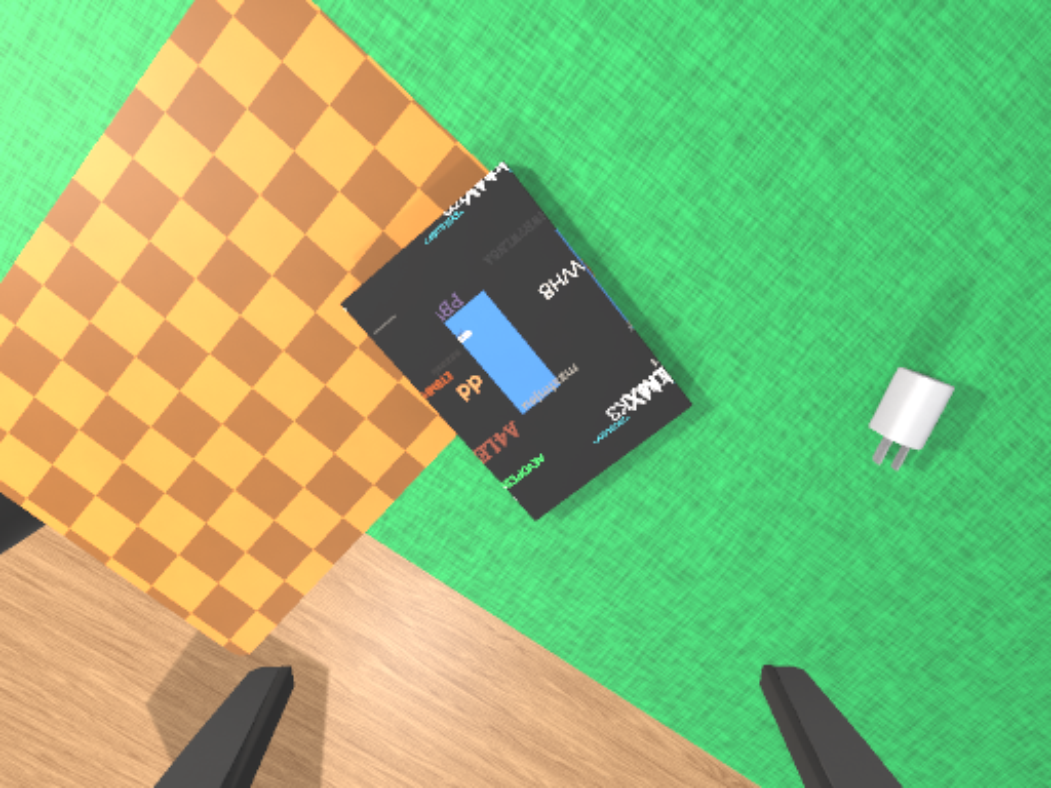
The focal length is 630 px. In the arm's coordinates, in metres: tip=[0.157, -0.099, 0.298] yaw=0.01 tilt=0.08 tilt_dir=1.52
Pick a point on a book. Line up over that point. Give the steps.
Book: pixel (516, 345)
Where the gripper would land: (524, 372)
Offset right in the image ≈ -0.005 m
Offset up in the image ≈ 0.016 m
Image right, in the arm's axes = (cos(yaw), sin(yaw)) = (cos(0.01), sin(0.01)) = (1.000, 0.010)
Image up, in the arm's axes = (-sin(yaw), cos(yaw)) = (-0.010, 1.000)
Move = offset right * image right + offset up * image up = -0.005 * (1.000, 0.010) + 0.016 * (-0.010, 1.000) = (-0.005, 0.016) m
Goal = tip + move = (0.157, -0.099) + (-0.005, 0.016) = (0.152, -0.083) m
Length of the move = sqrt((-0.005)^2 + 0.016^2) = 0.017 m
Already lined up (within 0.02 m)? 0.017 < 0.02, so yes
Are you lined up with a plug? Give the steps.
Plug: pixel (908, 413)
Where the gripper would land: (524, 372)
Offset right in the image ≈ 0.234 m
Offset up in the image ≈ -0.023 m
Image right, in the arm's axes = (cos(yaw), sin(yaw)) = (cos(0.01), sin(0.01)) = (1.000, 0.010)
Image up, in the arm's axes = (-sin(yaw), cos(yaw)) = (-0.010, 1.000)
Move = offset right * image right + offset up * image up = 0.234 * (1.000, 0.010) + (-0.023) * (-0.010, 1.000) = (0.234, -0.021) m
Goal = tip + move = (0.157, -0.099) + (0.234, -0.021) = (0.391, -0.120) m
Length of the move = sqrt(0.234^2 + (-0.021)^2) = 0.235 m
Lined up (within 0.02 m)? 0.235 >= 0.02, so no
